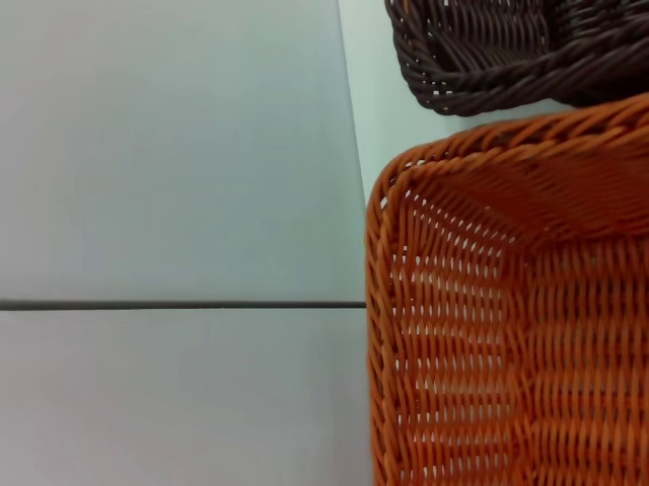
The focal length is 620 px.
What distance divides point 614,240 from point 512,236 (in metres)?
0.047

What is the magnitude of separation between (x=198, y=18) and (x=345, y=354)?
0.704 ft

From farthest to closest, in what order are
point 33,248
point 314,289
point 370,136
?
point 370,136
point 314,289
point 33,248

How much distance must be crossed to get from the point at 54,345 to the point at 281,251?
138mm

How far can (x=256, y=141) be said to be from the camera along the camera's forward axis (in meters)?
0.364

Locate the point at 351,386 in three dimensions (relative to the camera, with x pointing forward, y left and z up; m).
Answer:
(0.371, -0.020, -0.085)

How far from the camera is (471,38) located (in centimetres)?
28.4

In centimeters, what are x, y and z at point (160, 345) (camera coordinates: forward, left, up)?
(28.7, 7.3, -4.7)

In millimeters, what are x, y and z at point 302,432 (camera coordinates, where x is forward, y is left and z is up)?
(337, 8, -102)

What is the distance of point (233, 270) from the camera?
32.8 cm

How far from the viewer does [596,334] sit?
0.308m

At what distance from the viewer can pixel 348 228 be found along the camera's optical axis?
405 mm

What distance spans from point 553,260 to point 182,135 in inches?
8.09

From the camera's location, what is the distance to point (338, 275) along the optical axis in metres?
0.386

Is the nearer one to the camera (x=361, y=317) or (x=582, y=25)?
(x=582, y=25)

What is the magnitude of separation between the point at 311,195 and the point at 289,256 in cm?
4.8

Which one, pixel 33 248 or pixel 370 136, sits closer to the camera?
pixel 33 248

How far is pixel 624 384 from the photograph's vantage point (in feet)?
0.976

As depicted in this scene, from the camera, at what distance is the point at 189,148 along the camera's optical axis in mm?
328

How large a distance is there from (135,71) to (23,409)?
0.560 ft

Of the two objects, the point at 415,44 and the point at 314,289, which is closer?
the point at 415,44

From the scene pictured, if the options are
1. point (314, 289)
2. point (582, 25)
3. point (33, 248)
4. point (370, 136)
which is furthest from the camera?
point (370, 136)

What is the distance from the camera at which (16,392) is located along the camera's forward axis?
0.796 feet
